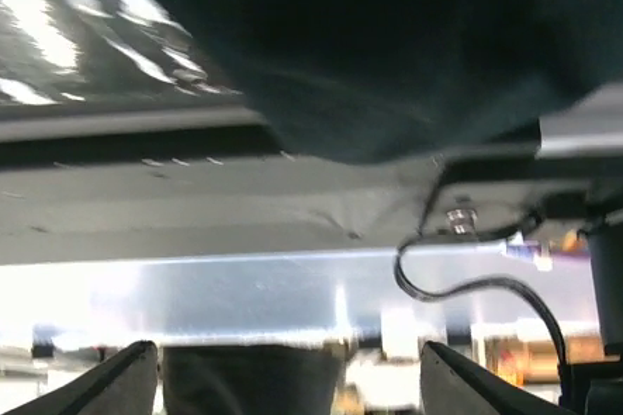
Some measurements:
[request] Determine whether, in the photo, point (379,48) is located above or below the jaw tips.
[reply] Point (379,48) appears above the jaw tips in the photo.
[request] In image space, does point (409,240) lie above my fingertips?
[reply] Yes.
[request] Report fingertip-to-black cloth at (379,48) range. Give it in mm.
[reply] Measured at the fingertips, my distance to the black cloth at (379,48) is 86 millimetres.
